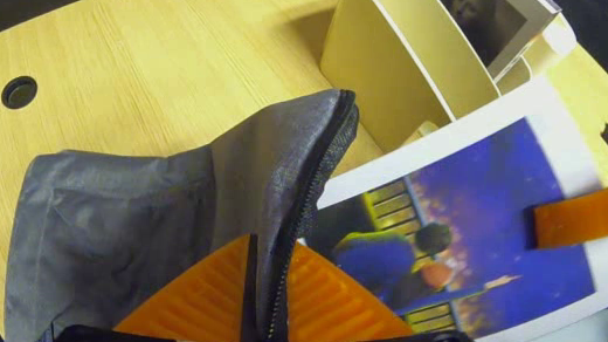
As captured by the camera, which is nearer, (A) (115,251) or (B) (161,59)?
(A) (115,251)

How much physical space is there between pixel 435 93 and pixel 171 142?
28.9 centimetres

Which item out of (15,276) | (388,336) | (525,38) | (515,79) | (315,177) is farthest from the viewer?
(515,79)

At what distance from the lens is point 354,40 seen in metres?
0.390

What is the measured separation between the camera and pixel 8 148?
13.70 inches

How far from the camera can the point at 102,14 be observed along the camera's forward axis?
17.19 inches

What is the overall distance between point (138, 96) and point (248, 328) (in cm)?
40.1

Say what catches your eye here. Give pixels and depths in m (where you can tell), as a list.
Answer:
- book [484,227]
- schoolbag [168,216]: 0.335 m

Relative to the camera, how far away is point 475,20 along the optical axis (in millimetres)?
376

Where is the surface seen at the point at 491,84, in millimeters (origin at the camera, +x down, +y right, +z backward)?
(-93, 205, -358)

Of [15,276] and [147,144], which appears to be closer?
[15,276]

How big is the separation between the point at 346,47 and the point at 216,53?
17.4 cm

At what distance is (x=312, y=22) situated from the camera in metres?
0.512

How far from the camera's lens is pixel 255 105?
44.5 centimetres

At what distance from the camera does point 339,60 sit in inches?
17.25

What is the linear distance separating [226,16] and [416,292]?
0.465m

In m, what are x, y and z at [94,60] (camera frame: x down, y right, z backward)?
(-0.154, -0.275, -0.413)

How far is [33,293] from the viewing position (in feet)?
0.890
